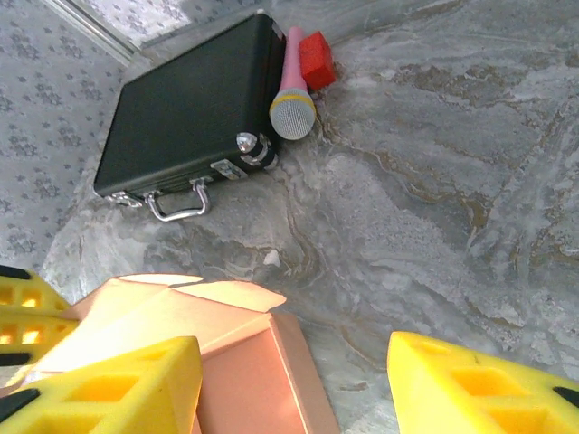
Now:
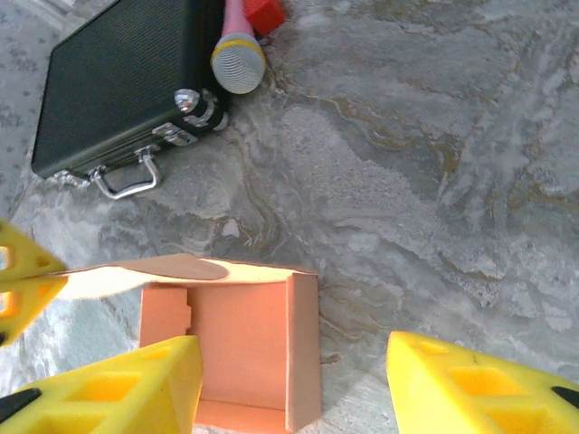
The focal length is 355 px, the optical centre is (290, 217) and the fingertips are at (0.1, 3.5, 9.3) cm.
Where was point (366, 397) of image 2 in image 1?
[391, 425]
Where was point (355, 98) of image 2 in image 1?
[395, 153]
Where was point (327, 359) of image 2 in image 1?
[355, 387]
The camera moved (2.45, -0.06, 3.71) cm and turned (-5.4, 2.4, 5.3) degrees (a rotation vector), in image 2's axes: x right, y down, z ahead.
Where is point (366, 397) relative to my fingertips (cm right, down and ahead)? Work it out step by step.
Same point in image 1: (391, 425)
Lens distortion: small
Without the rotation = (391, 425) rotated by (5.4, -2.4, -5.3) degrees = (387, 372)
Disparity in y = 372 − 397 = -25 px
Pixels from centre = 372 − 217 = 155 px
Depth = (focal length × move down − pixels from centre × move ahead) ÷ disparity = (355 × (-0.06) − 155 × 3.71) ÷ (-25) = (-21.3 − 575.05) ÷ (-25) = -596.35 ÷ (-25) = 23.9 cm
Right of the camera ≈ 5.2 cm
Down from the camera ≈ 12.3 cm
From the fingertips = (right, down, depth) − fingertips = (5.2, 12.3, 23.9) − (0.1, 3.5, 9.3) = (5.1, 8.8, 14.6) cm
Between the fingers? no
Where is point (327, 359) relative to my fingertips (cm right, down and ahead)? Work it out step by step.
Same point in image 1: (355, 387)
Lens distortion: small
Without the rotation = (355, 387) rotated by (5.4, -2.4, -5.3) degrees = (351, 341)
Disparity in x = 351 − 327 = 24 px
Pixels from centre = 351 − 290 = 61 px
Depth = (focal length × move right − pixels from centre × move ahead) ÷ disparity = (355 × 2.45 − 61 × 3.71) ÷ 24 = (869.75 − 226.31) ÷ 24 = 643.44 ÷ 24 = 26.8 cm
Right of the camera = (x − centre x) × depth ÷ focal length = (327 − 290) × 26.8 ÷ 355 = 2.8 cm
Down from the camera = (y − centre y) × depth ÷ focal length = (359 − 217) × 26.8 ÷ 355 = 10.7 cm
From the fingertips = (right, down, depth) − fingertips = (2.8, 10.7, 26.8) − (0.1, 3.5, 9.3) = (2.7, 7.2, 17.5) cm
Between the fingers? no
